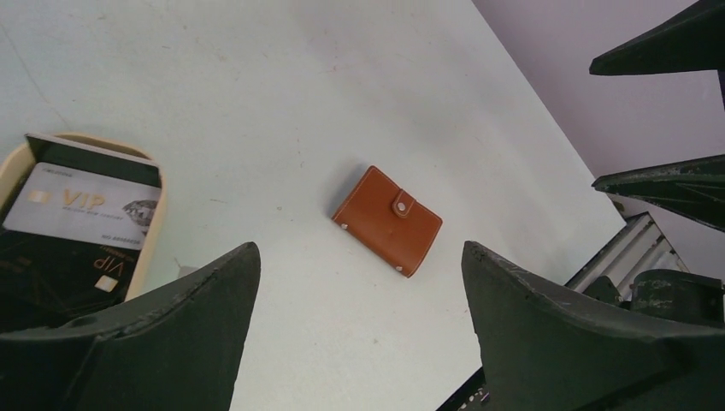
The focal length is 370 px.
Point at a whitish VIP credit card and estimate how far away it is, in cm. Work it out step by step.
Location: (79, 205)
Endpoints: (75, 240), (88, 172)
Size in the image = sqrt((88 - 75)^2 + (240 - 172)^2) = 69 px
True size ≈ 5.4 cm
Depth = focal length * true size / size in the image = 370 * 5.4 / 69 = 29.0 cm
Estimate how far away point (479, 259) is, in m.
0.130
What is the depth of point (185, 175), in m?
0.346
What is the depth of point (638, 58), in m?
0.239
